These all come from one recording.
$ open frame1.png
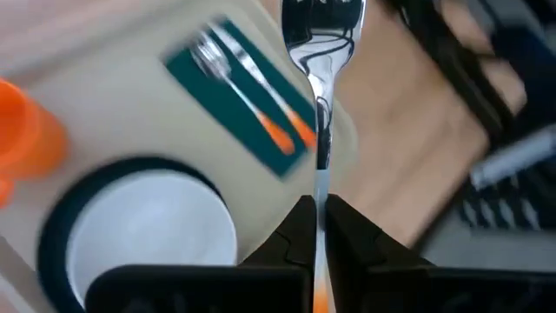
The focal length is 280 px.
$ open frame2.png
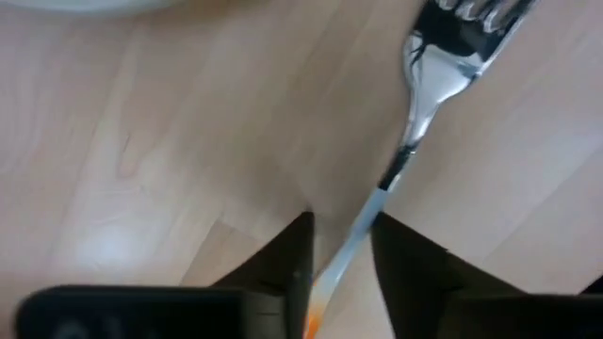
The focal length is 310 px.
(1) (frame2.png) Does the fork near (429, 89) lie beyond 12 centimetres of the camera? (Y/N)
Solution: N
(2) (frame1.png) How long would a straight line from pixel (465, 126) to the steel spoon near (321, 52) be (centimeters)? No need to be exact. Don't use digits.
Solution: Fifty-six centimetres
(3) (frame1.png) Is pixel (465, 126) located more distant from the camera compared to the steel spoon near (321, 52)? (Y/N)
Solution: Y
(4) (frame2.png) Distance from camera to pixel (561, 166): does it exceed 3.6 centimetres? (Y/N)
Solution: Y
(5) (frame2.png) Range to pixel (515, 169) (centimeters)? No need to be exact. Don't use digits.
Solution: Nine centimetres
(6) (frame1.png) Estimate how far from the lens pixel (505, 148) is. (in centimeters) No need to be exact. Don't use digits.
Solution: Fifty-three centimetres
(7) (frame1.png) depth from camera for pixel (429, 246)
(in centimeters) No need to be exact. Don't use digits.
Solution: Forty-six centimetres
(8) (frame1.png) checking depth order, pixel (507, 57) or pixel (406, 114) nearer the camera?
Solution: Pixel (406, 114)
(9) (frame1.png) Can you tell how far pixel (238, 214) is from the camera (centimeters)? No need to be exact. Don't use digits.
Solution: Thirty-eight centimetres
